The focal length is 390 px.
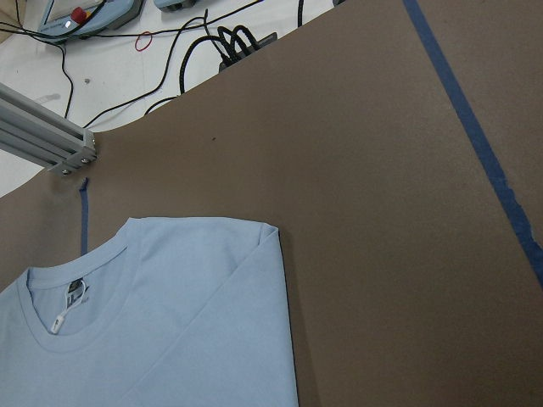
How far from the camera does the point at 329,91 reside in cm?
35.5

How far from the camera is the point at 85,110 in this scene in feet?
2.372

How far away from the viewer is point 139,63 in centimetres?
68.9

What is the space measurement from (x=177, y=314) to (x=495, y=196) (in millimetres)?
272

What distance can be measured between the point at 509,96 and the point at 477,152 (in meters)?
0.048

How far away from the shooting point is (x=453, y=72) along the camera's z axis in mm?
307

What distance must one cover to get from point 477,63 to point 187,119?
0.921ft

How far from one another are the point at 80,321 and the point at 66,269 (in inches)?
2.68

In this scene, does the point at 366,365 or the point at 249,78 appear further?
the point at 249,78

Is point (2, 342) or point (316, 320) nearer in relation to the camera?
point (316, 320)

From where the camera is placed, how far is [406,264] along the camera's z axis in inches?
10.90

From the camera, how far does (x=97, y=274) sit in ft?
1.360

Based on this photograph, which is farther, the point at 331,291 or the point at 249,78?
the point at 249,78

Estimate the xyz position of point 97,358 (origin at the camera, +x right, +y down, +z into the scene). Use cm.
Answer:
(-16.8, 15.0, 37.7)

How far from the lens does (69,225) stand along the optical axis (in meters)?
0.464

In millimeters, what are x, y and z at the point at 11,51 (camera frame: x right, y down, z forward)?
(-639, -370, 954)

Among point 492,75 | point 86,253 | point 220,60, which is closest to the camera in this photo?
point 492,75

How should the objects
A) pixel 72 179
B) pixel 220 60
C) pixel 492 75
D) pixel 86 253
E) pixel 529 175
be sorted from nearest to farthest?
pixel 529 175, pixel 492 75, pixel 86 253, pixel 72 179, pixel 220 60

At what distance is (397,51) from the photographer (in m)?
0.335

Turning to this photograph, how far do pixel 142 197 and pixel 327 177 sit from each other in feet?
0.688

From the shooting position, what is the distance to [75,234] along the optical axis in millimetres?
453

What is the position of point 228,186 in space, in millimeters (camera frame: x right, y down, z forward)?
(-42, -15, 373)

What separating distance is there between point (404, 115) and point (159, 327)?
28.1 centimetres
